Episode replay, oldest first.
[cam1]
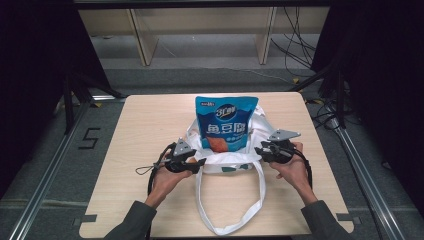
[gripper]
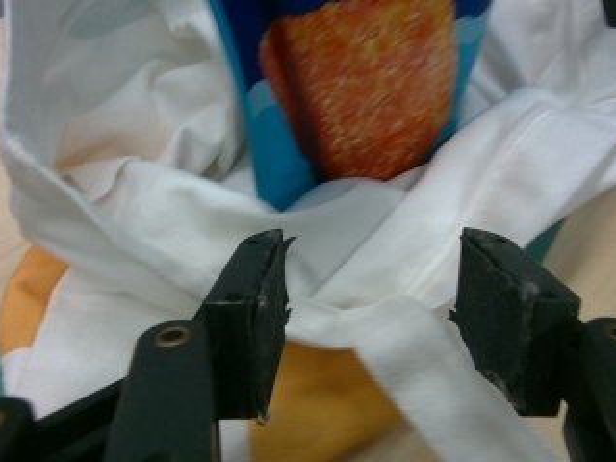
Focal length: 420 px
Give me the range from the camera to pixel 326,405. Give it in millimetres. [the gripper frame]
131 millimeters

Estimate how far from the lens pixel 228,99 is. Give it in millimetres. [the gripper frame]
194 millimeters

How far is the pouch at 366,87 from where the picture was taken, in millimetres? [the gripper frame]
138 millimeters

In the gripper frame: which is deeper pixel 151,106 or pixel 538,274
pixel 151,106

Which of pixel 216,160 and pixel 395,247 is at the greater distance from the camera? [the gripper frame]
pixel 216,160

